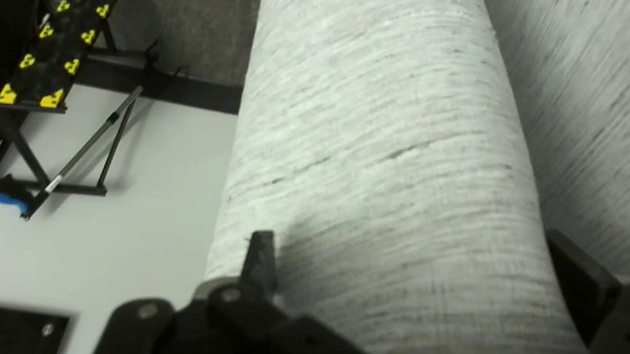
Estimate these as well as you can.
Q: Which is farther out, the spot at column 577, row 266 or the spot at column 205, row 142? Answer in a sentence.
A: The spot at column 205, row 142 is farther.
Q: Give an estimate of the distance between the spot at column 223, row 37 and the spot at column 30, row 255. Tell me briefly.
A: Just about 0.96m.
Q: Report the depth value at the spot at column 239, row 63. Tell me briefly.
A: About 1.80m from the camera.
Q: Tell me the distance from the camera to the spot at column 223, row 37. Tell me briefly.
A: Roughly 1.73m from the viewpoint.
Q: Is the spot at column 30, row 255 further back in the scene than the spot at column 63, row 122? (Y/N)
A: N
Q: Guess how far the spot at column 241, row 62 is from the lens. Answer in a sentence.
A: It's about 1.80m away.
Q: Estimate how far the spot at column 239, row 63 lies from the spot at column 205, row 142 in the physical scene. Answer in a sentence.
A: I get 0.34m.
